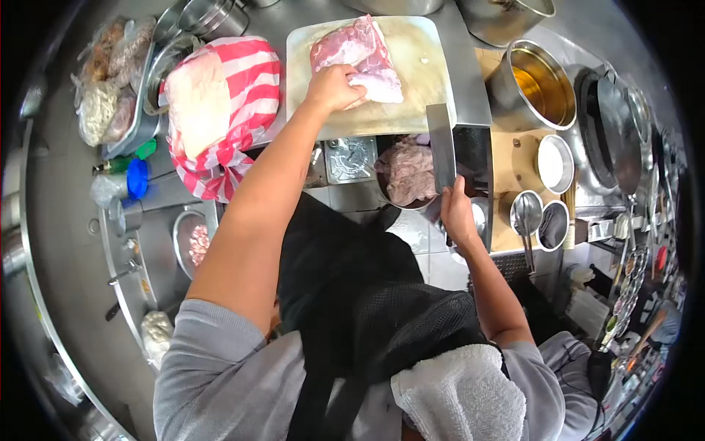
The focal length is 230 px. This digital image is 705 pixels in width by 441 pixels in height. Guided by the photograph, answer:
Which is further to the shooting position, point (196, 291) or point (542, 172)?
point (542, 172)

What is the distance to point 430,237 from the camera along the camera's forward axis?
1.398 m

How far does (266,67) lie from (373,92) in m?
0.297

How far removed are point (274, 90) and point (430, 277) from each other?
1397mm

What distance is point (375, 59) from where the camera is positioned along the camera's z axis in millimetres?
396

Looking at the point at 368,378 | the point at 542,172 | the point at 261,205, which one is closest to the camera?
the point at 368,378

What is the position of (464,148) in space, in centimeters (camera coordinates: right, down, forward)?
(53.8, -34.8, 91.3)

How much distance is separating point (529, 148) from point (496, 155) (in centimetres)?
13.5

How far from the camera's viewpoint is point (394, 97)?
395 mm

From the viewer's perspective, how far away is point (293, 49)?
452 mm

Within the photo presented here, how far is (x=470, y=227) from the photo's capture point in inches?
15.98

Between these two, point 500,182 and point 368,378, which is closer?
point 368,378

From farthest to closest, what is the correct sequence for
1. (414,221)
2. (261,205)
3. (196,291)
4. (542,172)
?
(414,221) > (542,172) > (261,205) > (196,291)

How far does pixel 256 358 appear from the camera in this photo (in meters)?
0.172

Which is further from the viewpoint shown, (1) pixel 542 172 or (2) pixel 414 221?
(2) pixel 414 221

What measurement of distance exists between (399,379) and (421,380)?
2.6cm

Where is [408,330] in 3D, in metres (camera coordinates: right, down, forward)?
(0.058, 0.103, 0.196)

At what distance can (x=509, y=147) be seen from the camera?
0.516 meters

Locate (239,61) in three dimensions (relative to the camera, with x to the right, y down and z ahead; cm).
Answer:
(-24.9, -37.0, 37.5)

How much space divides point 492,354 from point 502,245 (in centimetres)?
52.7

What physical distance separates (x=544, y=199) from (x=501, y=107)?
13.24 inches

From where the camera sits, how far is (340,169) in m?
1.012

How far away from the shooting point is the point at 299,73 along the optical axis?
457mm
